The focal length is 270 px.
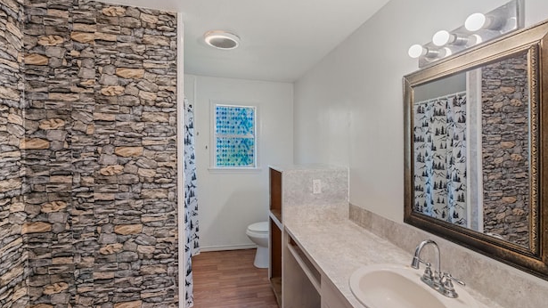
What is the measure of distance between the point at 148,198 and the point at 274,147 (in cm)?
213

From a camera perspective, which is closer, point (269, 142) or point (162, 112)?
point (162, 112)

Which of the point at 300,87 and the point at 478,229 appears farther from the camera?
the point at 300,87

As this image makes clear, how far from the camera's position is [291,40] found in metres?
2.32

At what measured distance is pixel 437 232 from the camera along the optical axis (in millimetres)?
1336

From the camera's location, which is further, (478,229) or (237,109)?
(237,109)

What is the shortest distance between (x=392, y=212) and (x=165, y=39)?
195 cm

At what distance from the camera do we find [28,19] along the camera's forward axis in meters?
1.66

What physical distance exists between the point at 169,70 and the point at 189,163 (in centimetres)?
121

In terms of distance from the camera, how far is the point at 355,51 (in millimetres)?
2130

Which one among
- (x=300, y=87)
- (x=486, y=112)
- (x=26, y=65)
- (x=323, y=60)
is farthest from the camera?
(x=300, y=87)

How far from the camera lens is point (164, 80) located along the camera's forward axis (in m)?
1.89

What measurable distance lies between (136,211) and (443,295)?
1.82m

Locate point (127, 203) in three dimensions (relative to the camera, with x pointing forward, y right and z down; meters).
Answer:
(1.83, -1.01, 0.34)

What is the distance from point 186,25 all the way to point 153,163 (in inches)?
43.4

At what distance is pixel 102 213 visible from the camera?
5.87ft

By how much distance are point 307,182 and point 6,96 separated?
2.00 m

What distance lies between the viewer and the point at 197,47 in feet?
8.21

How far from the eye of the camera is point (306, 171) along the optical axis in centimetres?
217

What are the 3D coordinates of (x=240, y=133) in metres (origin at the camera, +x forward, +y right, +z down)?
(3.70, -0.47, -0.29)

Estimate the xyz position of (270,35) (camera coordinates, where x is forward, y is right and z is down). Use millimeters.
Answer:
(2218, -30, -997)

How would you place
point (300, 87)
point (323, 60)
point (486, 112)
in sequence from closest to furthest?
point (486, 112), point (323, 60), point (300, 87)

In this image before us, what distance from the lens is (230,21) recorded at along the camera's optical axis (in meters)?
2.00
